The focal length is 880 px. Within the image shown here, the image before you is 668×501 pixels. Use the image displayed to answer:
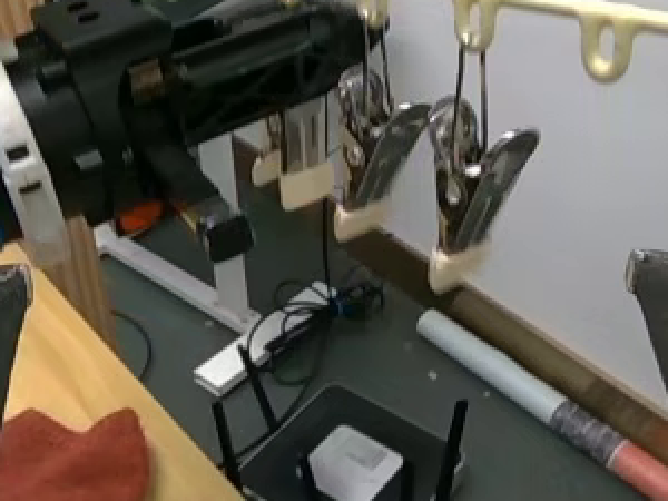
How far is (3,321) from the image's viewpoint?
94mm

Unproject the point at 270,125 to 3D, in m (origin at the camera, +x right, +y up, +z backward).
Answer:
(-0.019, 0.037, -0.256)

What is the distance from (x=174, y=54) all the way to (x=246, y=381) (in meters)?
1.063

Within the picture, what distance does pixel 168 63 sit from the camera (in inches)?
8.68

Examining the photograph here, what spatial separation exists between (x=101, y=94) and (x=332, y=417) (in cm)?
98.7

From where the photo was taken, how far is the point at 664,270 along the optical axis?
0.342 ft

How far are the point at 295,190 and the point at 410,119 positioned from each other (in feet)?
0.147

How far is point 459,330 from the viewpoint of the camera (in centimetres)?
133.2

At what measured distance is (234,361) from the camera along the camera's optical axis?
1.264 meters

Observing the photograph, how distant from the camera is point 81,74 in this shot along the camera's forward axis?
209mm

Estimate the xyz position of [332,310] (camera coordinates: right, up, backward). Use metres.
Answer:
(-0.004, -0.090, -1.352)

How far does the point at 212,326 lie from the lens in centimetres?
136.3

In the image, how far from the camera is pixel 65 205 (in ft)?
0.721

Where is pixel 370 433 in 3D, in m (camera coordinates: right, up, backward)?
(0.045, -0.233, -1.147)

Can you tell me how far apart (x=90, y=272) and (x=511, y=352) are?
871 mm

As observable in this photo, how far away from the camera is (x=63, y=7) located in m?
0.223

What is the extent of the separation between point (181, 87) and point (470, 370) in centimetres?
113.6
